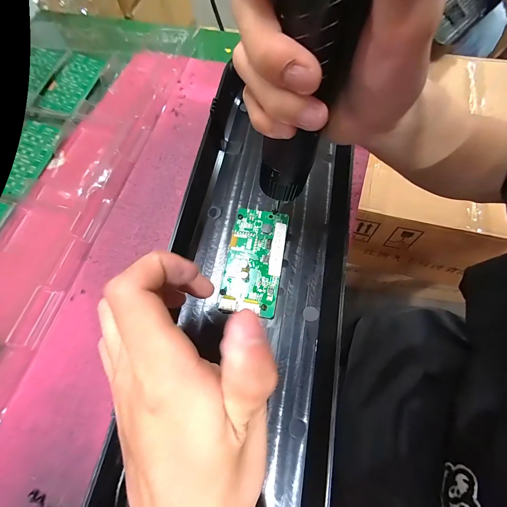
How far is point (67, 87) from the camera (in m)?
0.34
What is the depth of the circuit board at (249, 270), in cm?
23.4
